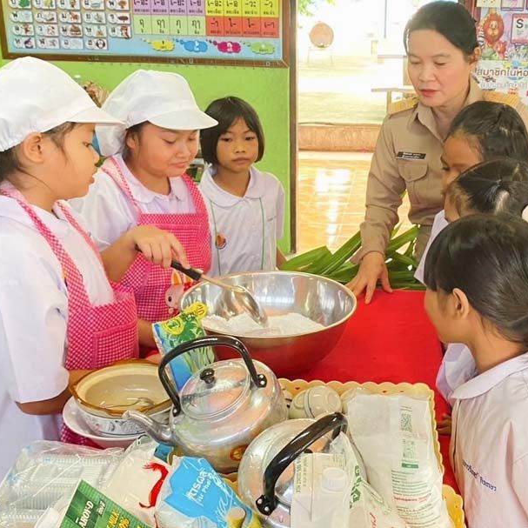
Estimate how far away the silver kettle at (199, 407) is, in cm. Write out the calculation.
Edge pixels: (171, 349), (276, 424)
Actual size ≈ 17.6 cm
Apparent size = √((276 − 171)² + (424 − 349)²) = 129 px
Focal length ≈ 670 px
Distance from the camera = focal length × actual size ÷ apparent size = 670 × 17.6 ÷ 129 = 91.4 cm
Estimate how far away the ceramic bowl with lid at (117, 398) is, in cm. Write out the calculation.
Edge pixels: (67, 403), (171, 403)
Actual size ≈ 17.3 cm
Apparent size = 171 − 67 = 104 px
Distance from the camera = focal length × actual size ÷ apparent size = 670 × 17.3 ÷ 104 = 111.5 cm
